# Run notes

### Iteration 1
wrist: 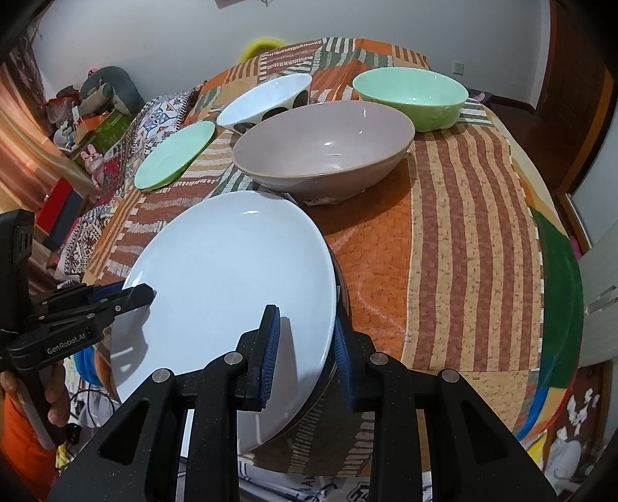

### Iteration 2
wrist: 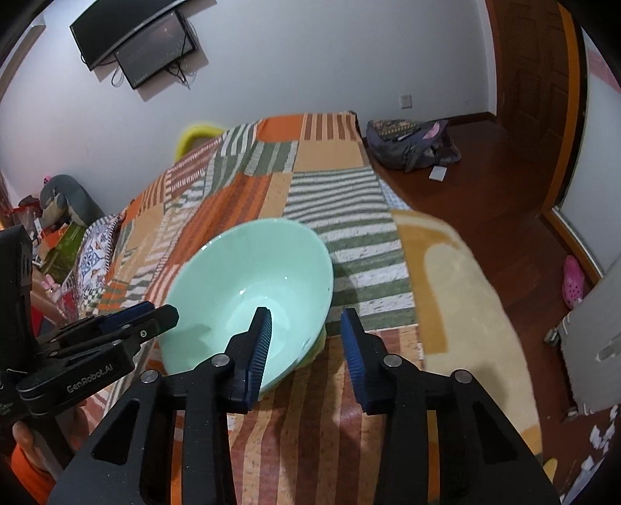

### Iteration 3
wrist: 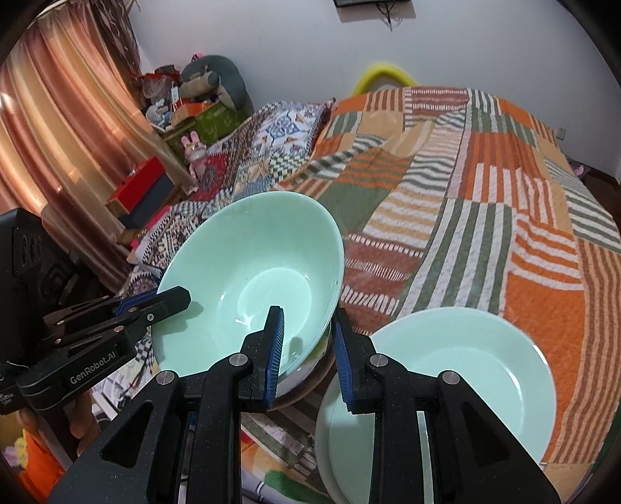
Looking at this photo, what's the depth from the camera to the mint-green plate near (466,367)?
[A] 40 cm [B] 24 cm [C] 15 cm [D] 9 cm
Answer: C
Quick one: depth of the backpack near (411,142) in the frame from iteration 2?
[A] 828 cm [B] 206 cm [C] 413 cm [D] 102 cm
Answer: D
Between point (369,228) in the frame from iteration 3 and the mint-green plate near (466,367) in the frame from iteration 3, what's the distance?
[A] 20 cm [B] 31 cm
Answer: A
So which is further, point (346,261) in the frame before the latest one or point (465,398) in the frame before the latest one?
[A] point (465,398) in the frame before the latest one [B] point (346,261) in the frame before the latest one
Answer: B
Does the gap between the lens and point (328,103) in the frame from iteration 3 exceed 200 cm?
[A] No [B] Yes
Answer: A
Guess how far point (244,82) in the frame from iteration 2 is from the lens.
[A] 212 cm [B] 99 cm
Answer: B
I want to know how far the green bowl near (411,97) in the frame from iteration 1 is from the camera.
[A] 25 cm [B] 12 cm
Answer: A
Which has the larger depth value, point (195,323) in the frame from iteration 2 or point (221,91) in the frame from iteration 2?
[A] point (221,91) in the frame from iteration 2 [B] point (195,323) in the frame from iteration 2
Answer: A
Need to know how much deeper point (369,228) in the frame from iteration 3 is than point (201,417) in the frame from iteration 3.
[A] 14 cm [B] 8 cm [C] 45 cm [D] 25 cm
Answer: D
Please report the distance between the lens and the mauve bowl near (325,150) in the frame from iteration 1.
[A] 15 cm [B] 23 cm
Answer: B
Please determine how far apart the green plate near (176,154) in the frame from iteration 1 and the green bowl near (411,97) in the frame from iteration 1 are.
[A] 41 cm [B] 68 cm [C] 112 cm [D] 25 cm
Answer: A
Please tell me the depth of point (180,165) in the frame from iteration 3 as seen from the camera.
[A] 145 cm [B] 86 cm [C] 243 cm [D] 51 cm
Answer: A
